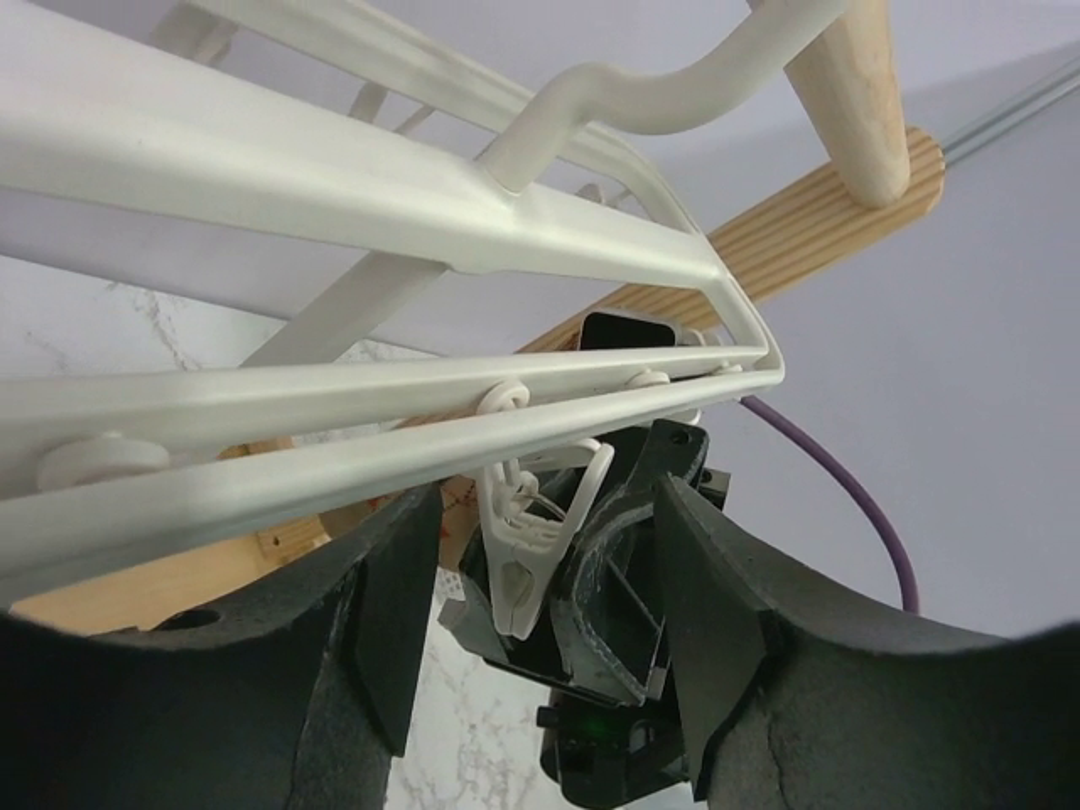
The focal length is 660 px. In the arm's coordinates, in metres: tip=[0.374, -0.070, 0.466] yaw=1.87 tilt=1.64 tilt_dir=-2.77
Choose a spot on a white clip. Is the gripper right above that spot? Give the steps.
White clip: pixel (527, 544)
Where the gripper would land: (512, 506)
Error right in the image ≈ 0.005 m
Error up in the image ≈ -0.008 m
Image right, in the arm's axes = (cos(yaw), sin(yaw)) = (cos(1.87), sin(1.87)) = (-0.295, 0.956)
Image up, in the arm's axes = (-sin(yaw), cos(yaw)) = (-0.956, -0.295)
Move = error right * image right + error up * image up = 0.005 * (-0.295, 0.956) + (-0.008) * (-0.956, -0.295) = (0.006, 0.007) m
Goal = tip + move = (0.374, -0.070) + (0.006, 0.007) = (0.380, -0.063) m
Length of the move = sqrt(0.006^2 + 0.007^2) = 0.009 m
Lined up (within 0.02 m)? 0.009 < 0.02, so yes
